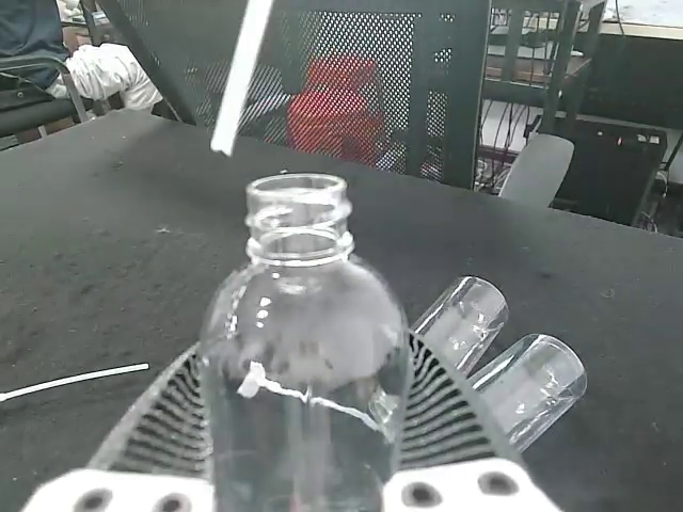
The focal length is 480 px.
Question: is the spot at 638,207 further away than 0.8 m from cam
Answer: yes

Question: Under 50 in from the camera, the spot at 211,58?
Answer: yes

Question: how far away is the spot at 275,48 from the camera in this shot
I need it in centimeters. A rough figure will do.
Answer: The distance from the camera to the spot at 275,48 is 53 cm.

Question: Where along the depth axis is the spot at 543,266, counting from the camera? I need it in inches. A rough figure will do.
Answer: The spot at 543,266 appears at a camera distance of 14 in.

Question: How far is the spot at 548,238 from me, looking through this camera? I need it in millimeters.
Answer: Measured from the camera, the spot at 548,238 is 376 mm away.

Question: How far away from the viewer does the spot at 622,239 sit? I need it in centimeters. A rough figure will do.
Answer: Along the camera's viewing axis, the spot at 622,239 is 37 cm out.

